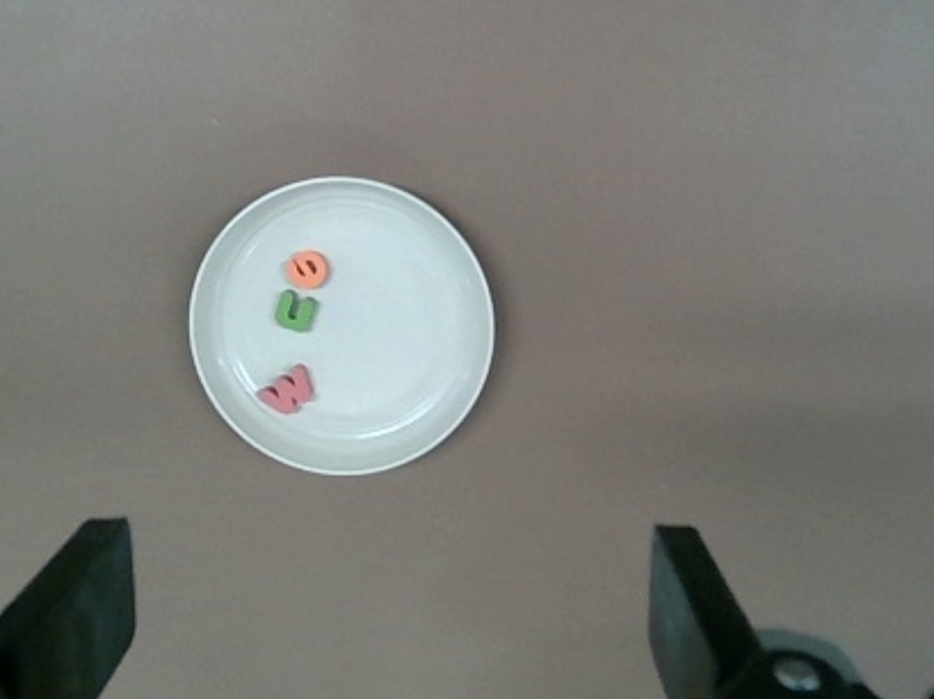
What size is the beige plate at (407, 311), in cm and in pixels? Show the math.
Real size ≈ 20.1 cm
Edges: (188, 326), (494, 326)
Apparent size = 494 - 188 = 306 px
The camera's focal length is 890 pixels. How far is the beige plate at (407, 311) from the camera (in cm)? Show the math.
Distance = focal length * real size / apparent size = 890 * 20.1 / 306 = 58.5 cm
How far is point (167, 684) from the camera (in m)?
0.639
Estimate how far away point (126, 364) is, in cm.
60.9
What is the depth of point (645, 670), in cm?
62.2
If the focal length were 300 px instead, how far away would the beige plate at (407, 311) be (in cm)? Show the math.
Distance = focal length * real size / apparent size = 300 * 20.1 / 306 = 19.7 cm
